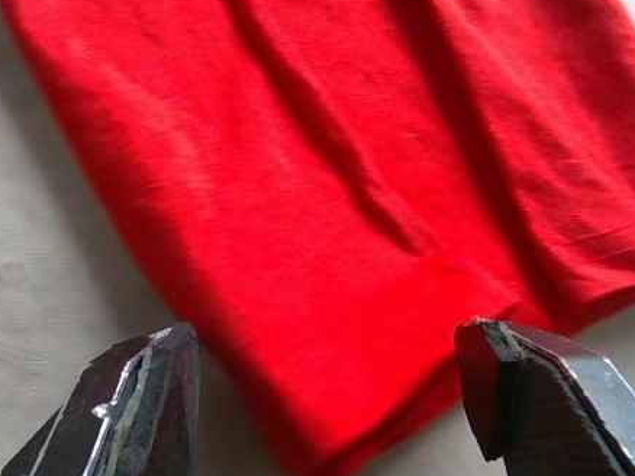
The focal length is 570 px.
> Estimate how far the spot at (229, 103) lies from the spot at (615, 19) in the physical scene.
12.2 centimetres
> From the camera's point of view, which is nearer: the spot at (615, 19) or the spot at (357, 124)?
the spot at (357, 124)
> So how far is the spot at (532, 423) from the spot at (229, 134)?
8.5 centimetres
